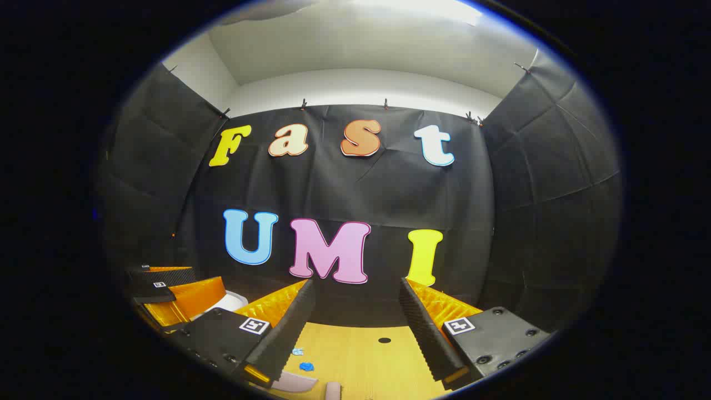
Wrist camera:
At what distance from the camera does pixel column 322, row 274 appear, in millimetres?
The distance between the lens and pixel column 322, row 274 is 700 millimetres.
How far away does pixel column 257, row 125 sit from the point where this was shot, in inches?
Seen from the camera, pixel column 257, row 125 lies at a depth of 35.3 inches.
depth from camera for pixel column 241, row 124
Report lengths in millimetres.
Pixel column 241, row 124 has a depth from the camera of 909 millimetres.
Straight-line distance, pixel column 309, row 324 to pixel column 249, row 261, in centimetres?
Going straight from pixel column 309, row 324 to pixel column 249, row 261 covers 45.0 centimetres.
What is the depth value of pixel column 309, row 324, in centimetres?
The camera sees pixel column 309, row 324 at a depth of 63.5 centimetres.
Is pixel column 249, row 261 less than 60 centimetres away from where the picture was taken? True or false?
False.
